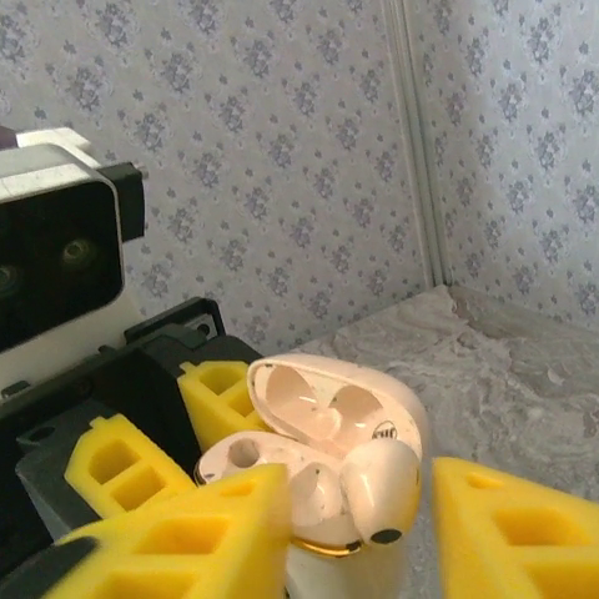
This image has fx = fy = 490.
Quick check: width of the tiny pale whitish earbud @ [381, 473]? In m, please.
Looks like 0.014 m.
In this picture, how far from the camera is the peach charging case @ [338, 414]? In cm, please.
Estimated at 11.5 cm.
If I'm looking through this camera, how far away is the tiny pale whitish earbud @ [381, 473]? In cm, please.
Somewhere near 8.6 cm.
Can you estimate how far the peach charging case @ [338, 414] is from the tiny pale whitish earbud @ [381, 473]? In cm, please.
I'd say 3.0 cm.
